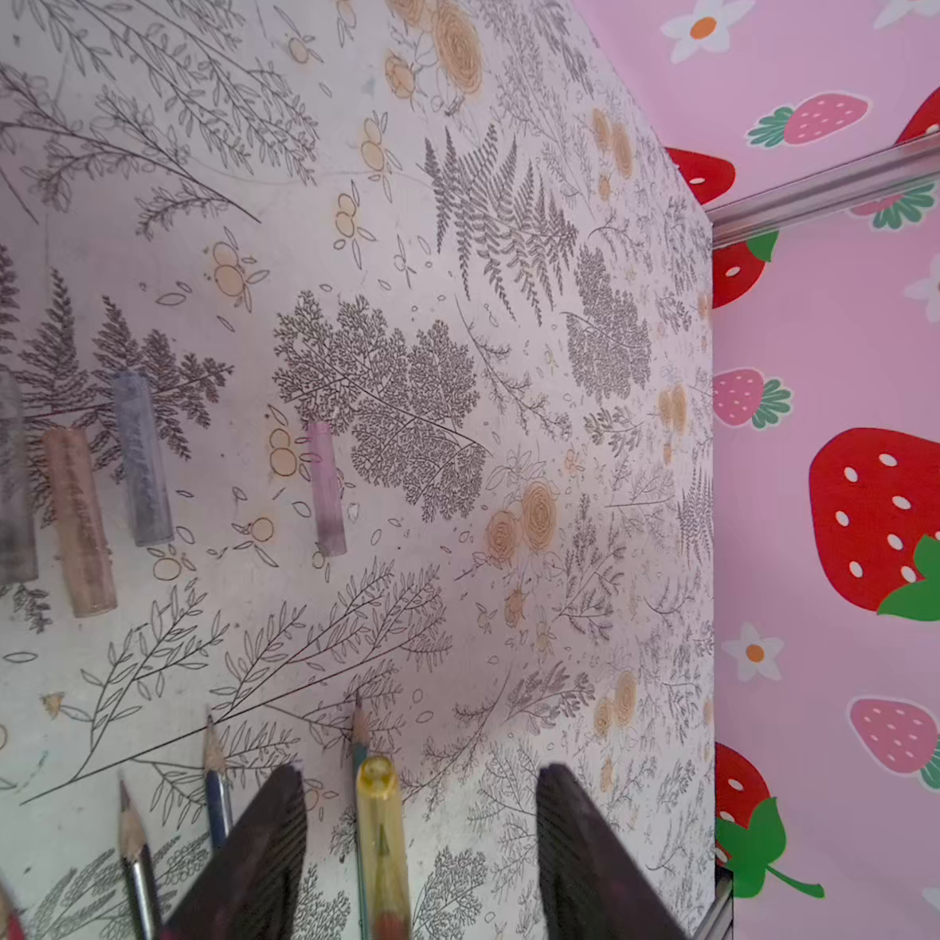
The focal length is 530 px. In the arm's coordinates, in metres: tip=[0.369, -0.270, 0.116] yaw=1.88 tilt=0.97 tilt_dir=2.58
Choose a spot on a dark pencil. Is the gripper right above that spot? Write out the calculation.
Dark pencil: at (130, 825)
Spot straight below the gripper: (181, 682)
Error right in the picture ≈ -0.014 m
Error up in the picture ≈ -0.033 m
Picture right, in the arm's axes = (cos(yaw), sin(yaw)) = (cos(1.88), sin(1.88)) = (-0.304, 0.953)
Picture up, in the arm's axes = (-sin(yaw), cos(yaw)) = (-0.953, -0.304)
Move = error right * picture right + error up * picture up = -0.014 * (-0.304, 0.953) + (-0.033) * (-0.953, -0.304) = (0.036, -0.003) m
New position = tip + move = (0.369, -0.270) + (0.036, -0.003) = (0.405, -0.273) m
Distance to move = sqrt(0.036^2 + (-0.003)^2) = 0.036 m
Lined up (within 0.02 m)? 0.036 >= 0.02, so no
